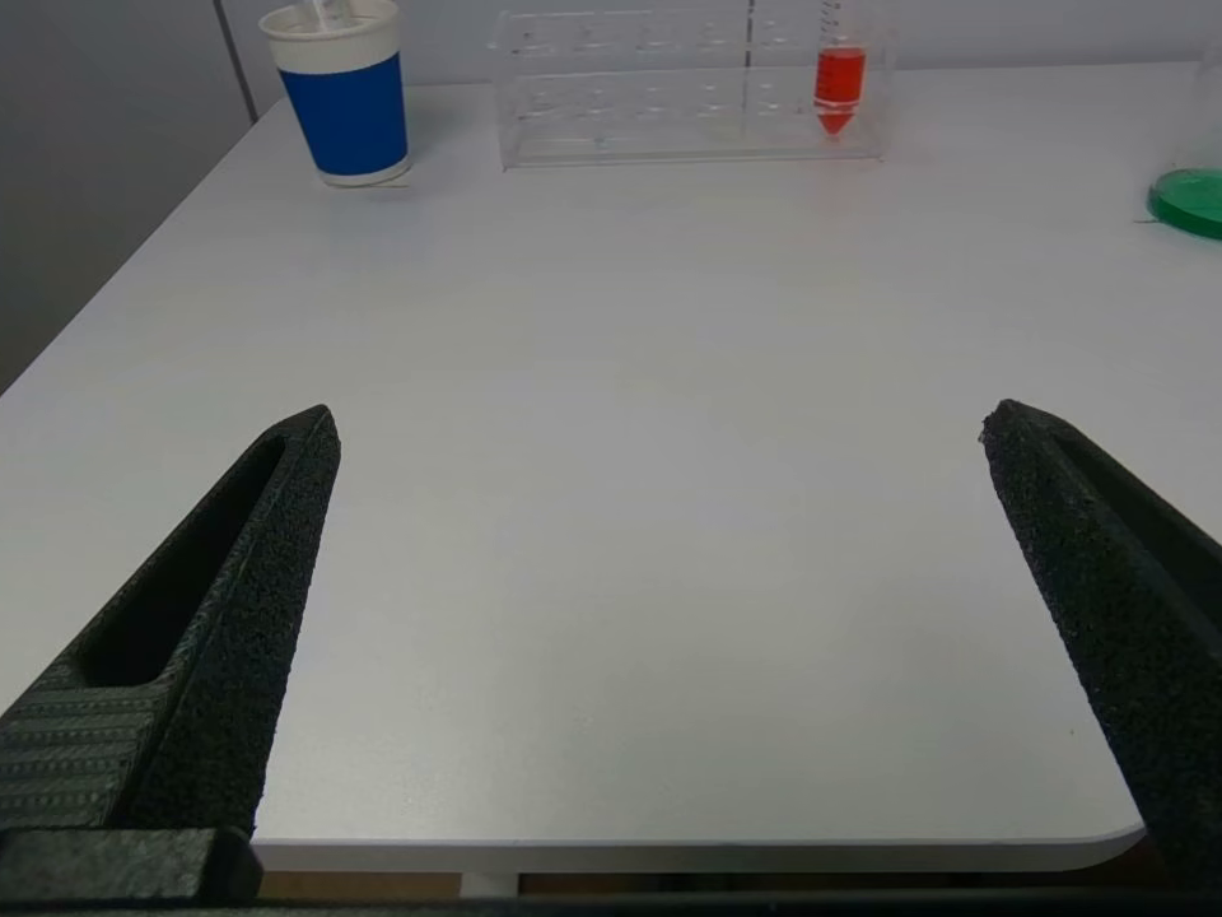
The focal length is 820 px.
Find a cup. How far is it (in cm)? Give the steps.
Pixel: (335, 61)
Edges: (291, 98), (403, 90)
Size in pixels = sqrt((403 - 291)**2 + (98 - 90)**2) = 112 px
Actual size ~ 6.6 cm
Distance from the camera = focal length * actual size / size in pixels = 820 * 6.6 / 112 = 48.3 cm
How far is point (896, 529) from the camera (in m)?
0.295
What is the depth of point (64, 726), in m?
0.069
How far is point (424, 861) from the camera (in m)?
0.220
